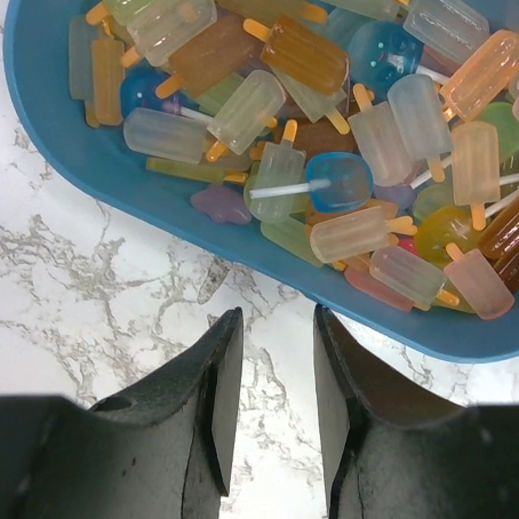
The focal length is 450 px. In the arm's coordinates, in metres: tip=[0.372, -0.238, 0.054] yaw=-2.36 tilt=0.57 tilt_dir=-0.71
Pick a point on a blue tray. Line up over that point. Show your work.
Blue tray: pixel (90, 158)
Where the gripper would land: (283, 278)
Error right in the image ≈ -0.060 m
Error up in the image ≈ 0.052 m
Image right, in the arm's axes = (cos(yaw), sin(yaw)) = (cos(-2.36), sin(-2.36)) = (-0.710, -0.704)
Image up, in the arm's axes = (-sin(yaw), cos(yaw)) = (0.704, -0.710)
Move = error right · image right + error up · image up = -0.060 · (-0.710, -0.704) + 0.052 · (0.704, -0.710) = (0.079, 0.005) m
Goal = tip + move = (0.372, -0.238) + (0.079, 0.005) = (0.451, -0.233) m
Distance to move = √(0.079² + 0.005²) = 0.079 m
Lined up to begin with (within 0.02 m)? 0.079 ≥ 0.02, so no
